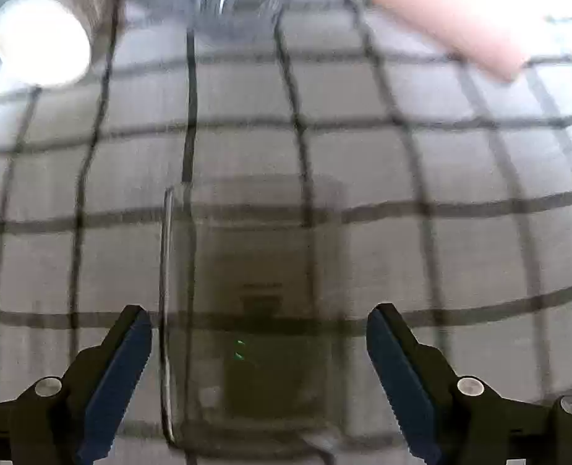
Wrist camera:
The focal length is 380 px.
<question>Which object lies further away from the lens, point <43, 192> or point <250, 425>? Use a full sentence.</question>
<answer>Measured from the camera, the farther of point <43, 192> and point <250, 425> is point <43, 192>.</answer>
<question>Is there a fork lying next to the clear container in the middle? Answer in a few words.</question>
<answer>No, there's no fork</answer>
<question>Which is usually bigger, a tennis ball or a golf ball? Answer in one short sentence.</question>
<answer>A tennis ball is bigger than a golf ball.</answer>
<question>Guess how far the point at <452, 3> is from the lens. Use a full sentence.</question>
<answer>From the lens, the point at <452, 3> is about 17.1cm away.</answer>
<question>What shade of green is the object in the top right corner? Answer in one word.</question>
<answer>Pink</answer>
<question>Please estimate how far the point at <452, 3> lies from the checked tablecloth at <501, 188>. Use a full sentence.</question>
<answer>Between the point at <452, 3> and the checked tablecloth at <501, 188>, the distance is 10.7cm.</answer>
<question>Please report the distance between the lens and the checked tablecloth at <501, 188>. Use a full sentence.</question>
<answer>The checked tablecloth at <501, 188> has a depth from the camera of 18.0cm.</answer>
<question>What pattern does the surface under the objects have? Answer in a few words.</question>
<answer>Dark grid lines on white</answer>
